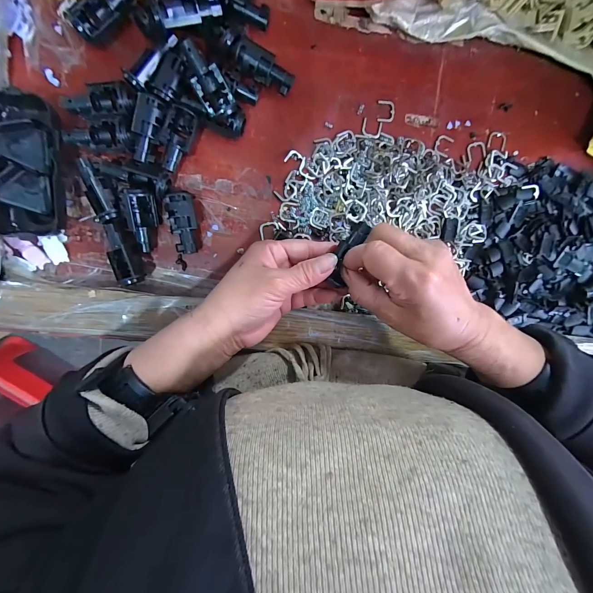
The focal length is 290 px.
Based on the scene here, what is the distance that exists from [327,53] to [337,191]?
127 millimetres

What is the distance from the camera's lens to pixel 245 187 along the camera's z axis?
0.275 meters

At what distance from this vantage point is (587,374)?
7.84 inches

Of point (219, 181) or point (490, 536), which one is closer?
point (490, 536)

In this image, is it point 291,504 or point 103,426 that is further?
point 103,426

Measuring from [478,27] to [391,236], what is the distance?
24.4 cm

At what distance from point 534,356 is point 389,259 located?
0.131 m

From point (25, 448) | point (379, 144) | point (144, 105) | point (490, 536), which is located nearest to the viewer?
point (490, 536)

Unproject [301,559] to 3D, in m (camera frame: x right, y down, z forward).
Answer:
(0.002, 0.095, 0.104)

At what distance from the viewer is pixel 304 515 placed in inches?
4.43

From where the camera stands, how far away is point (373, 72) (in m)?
0.276

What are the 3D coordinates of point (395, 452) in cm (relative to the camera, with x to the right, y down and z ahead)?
(4.4, 6.9, 12.8)

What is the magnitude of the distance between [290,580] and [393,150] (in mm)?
316

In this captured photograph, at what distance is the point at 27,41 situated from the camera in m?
0.246

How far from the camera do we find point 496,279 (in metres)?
0.298

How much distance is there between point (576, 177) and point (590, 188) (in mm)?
18

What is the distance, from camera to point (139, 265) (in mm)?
259

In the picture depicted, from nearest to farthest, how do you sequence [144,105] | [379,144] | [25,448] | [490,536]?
[490,536] → [25,448] → [144,105] → [379,144]

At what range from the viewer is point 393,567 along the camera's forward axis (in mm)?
102

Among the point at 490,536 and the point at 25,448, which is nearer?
the point at 490,536

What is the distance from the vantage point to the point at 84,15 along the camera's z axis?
0.236m

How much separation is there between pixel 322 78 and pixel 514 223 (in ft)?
0.773

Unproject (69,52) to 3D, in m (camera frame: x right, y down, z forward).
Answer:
(-0.195, -0.209, 0.251)
